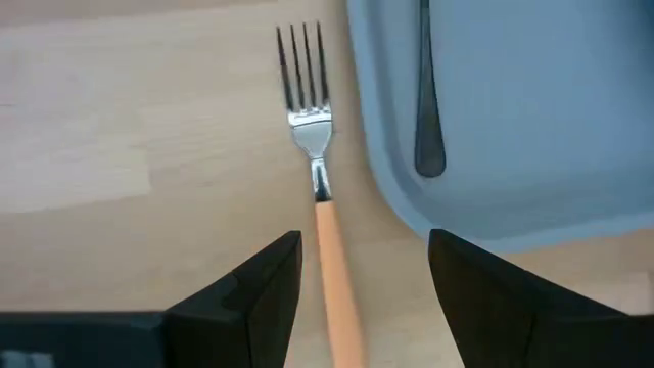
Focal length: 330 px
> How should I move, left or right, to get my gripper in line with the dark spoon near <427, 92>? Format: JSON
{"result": "right"}
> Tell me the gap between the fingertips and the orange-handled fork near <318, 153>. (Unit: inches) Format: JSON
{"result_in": 2.7}
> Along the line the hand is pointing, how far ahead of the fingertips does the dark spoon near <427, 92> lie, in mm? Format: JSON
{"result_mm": 77}
